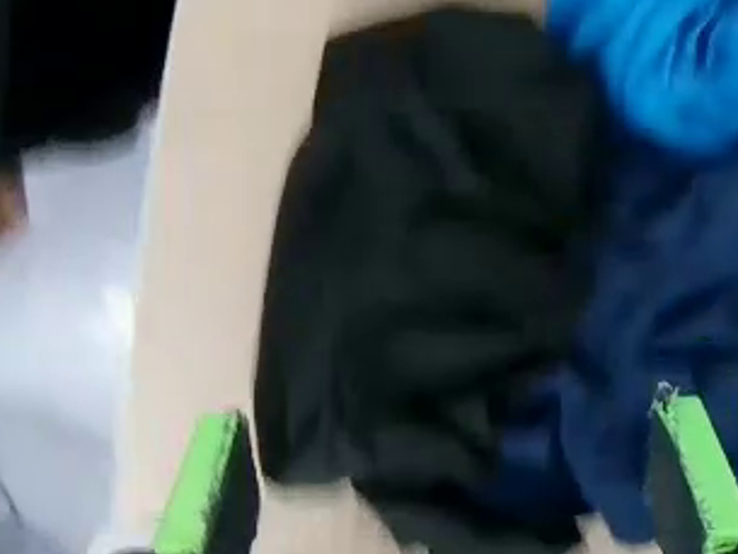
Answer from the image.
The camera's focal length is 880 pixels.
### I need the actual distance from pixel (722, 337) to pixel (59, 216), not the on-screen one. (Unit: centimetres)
roughly 134.4 cm

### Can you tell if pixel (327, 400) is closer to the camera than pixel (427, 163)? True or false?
false

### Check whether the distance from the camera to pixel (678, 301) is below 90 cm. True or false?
true

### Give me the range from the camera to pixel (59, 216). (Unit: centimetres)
roughly 152.1 cm

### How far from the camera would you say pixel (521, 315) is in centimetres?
roughly 34.8 cm

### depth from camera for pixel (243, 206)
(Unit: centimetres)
roughly 49.2 cm

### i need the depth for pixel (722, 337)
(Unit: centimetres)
roughly 40.3 cm

